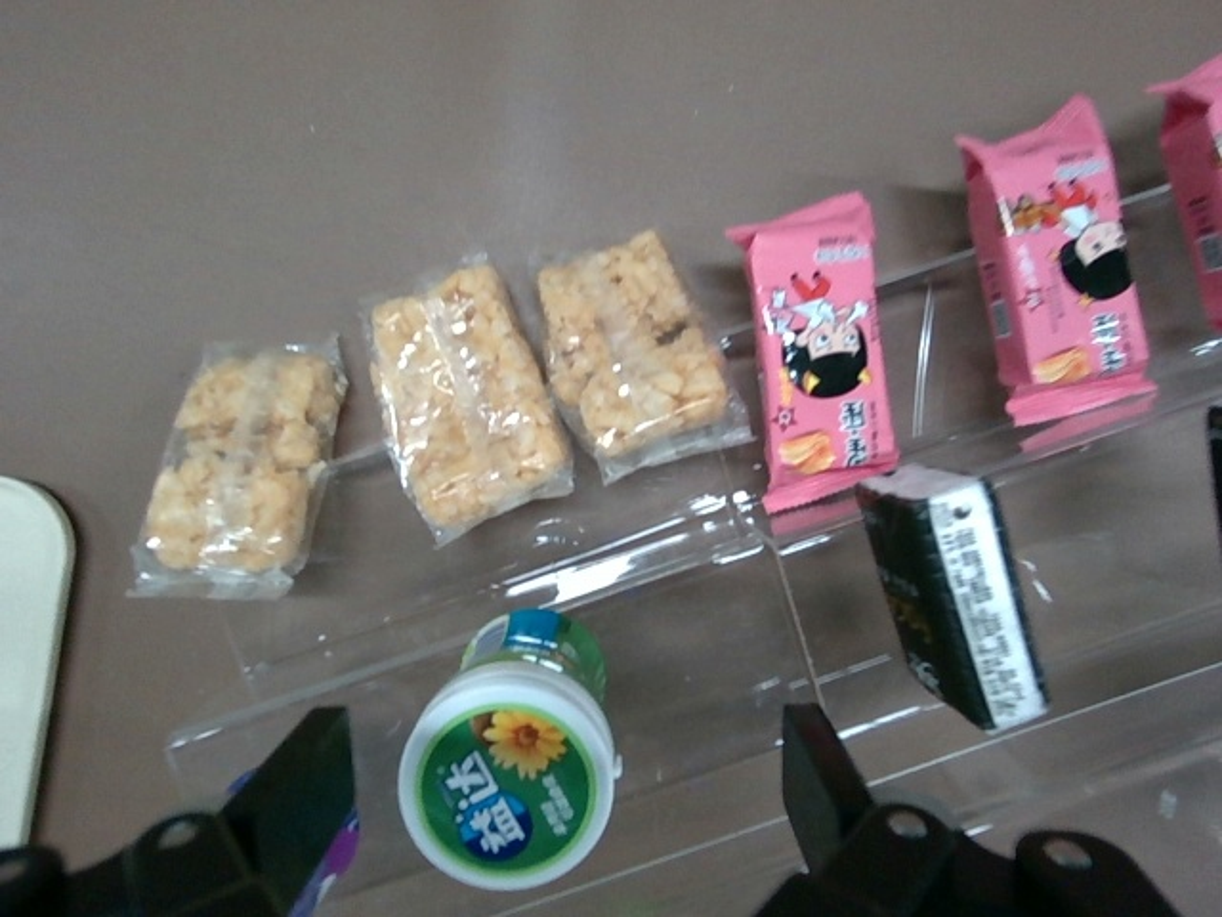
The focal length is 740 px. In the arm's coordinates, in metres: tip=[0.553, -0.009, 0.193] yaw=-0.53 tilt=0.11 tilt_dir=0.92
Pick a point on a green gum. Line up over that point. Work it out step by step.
Green gum: at (505, 778)
Spot straight below the gripper: (596, 562)
Gap right in the picture ≈ -0.019 m
Gap up in the picture ≈ -0.026 m
Picture right, in the arm's axes = (cos(yaw), sin(yaw)) = (cos(-0.53), sin(-0.53)) = (0.863, -0.506)
Picture up, in the arm's axes = (-sin(yaw), cos(yaw)) = (0.506, 0.863)
Move = gap right × picture right + gap up × picture up = -0.019 × (0.863, -0.506) + (-0.026) × (0.506, 0.863) = (-0.030, -0.013) m
Target = tip + move = (0.553, -0.009) + (-0.030, -0.013) = (0.523, -0.022) m
Distance to move = √((-0.030)² + (-0.013)²) = 0.033 m
Lined up before the move (within 0.02 m)? 0.033 ≥ 0.02, so no
